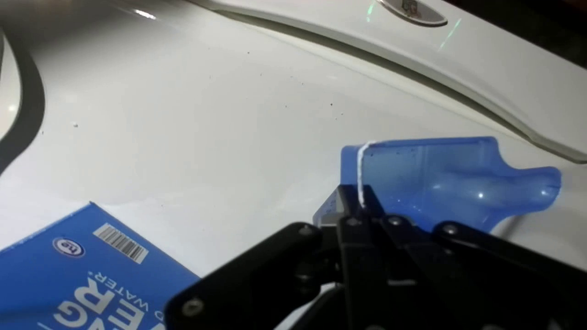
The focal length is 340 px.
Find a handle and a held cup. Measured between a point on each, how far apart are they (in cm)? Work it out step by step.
Handle: at (527, 188), depth ≈ 16.6 cm
Held cup: at (426, 174), depth ≈ 17.7 cm
Difference across the image ≈ 4.6 cm
Depth difference = 17.7 - 16.6 = 1.1 cm
Total distance = √(difference across the image² + depth difference²) = √(4.6² + 1.1²) = 4.7 cm
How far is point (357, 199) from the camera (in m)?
0.151
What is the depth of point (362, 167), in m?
0.173
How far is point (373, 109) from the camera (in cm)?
30.2
